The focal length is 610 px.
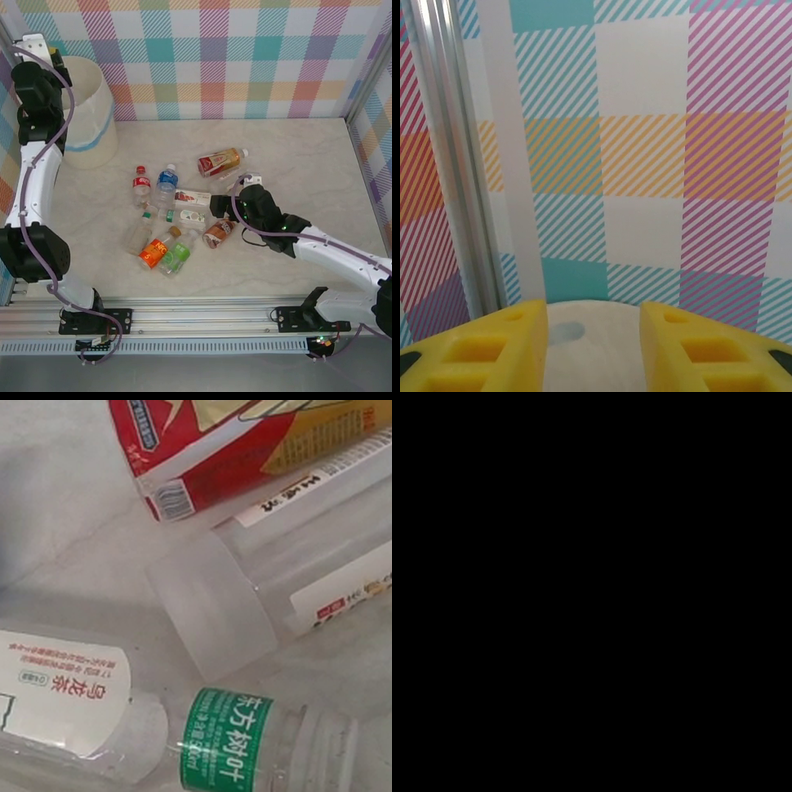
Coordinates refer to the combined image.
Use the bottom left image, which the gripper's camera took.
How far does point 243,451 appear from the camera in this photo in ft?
0.95

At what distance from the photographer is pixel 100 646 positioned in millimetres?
233

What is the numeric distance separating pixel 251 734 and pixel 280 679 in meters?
0.06

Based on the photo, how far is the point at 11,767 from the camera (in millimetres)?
237

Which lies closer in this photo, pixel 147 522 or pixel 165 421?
pixel 165 421

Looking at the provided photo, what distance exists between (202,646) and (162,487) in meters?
0.09

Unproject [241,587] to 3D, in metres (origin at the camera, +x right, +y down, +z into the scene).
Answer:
(0.017, -0.003, 0.241)

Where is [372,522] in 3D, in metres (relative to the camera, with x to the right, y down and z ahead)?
(0.065, -0.027, 0.245)

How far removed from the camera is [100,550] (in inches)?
13.21

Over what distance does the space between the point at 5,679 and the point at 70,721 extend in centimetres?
3.4

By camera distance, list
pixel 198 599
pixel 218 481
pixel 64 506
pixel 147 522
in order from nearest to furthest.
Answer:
pixel 198 599 < pixel 218 481 < pixel 147 522 < pixel 64 506

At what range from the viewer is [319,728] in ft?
0.70

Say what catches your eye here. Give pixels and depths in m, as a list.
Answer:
- yellow-and-white label (376,579): 0.251 m
- white-labelled tea bottle (2,686): 0.229 m

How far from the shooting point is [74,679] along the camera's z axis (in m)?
0.23

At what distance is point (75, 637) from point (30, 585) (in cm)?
10.7

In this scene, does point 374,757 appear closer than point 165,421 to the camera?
Yes

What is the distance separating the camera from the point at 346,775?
207 millimetres

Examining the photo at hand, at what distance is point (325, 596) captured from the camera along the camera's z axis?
24.6 centimetres
